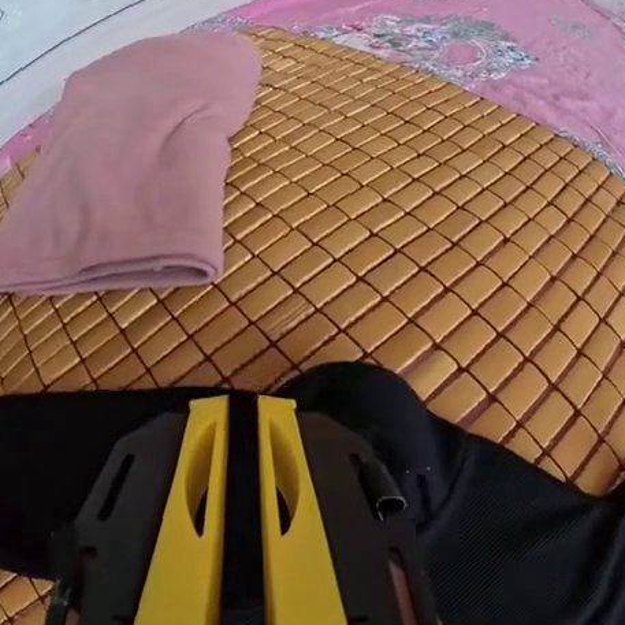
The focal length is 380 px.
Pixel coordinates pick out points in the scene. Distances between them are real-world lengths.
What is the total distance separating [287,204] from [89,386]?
0.670ft

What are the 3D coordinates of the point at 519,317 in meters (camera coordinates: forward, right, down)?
(0.236, 0.134, -0.002)

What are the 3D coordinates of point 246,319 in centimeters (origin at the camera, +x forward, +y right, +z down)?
(24.8, -4.2, 0.4)

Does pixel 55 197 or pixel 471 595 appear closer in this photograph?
pixel 471 595

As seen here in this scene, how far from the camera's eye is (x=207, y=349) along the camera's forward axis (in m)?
0.24

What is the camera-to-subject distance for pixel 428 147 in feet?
1.13

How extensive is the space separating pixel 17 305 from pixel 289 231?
24.9 centimetres

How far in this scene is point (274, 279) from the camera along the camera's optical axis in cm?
26.4

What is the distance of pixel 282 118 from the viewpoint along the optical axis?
0.39 metres

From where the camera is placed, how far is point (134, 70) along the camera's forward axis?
34.2 cm

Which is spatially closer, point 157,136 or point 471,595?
point 471,595

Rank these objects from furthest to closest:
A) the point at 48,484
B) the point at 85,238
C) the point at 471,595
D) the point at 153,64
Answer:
the point at 153,64
the point at 85,238
the point at 48,484
the point at 471,595

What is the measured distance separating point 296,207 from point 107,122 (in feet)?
0.64

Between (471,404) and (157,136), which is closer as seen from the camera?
(471,404)

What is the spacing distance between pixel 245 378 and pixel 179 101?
260 millimetres

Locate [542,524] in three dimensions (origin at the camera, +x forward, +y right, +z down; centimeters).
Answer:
(16.0, 12.3, 9.9)

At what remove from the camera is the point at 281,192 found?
1.037 feet

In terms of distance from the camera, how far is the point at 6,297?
11.35 inches

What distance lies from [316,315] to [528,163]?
0.26 m

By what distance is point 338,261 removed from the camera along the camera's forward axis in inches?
10.57

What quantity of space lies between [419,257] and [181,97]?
0.25 meters

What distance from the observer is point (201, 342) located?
0.24 metres

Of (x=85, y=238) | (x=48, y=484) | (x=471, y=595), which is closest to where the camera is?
(x=471, y=595)
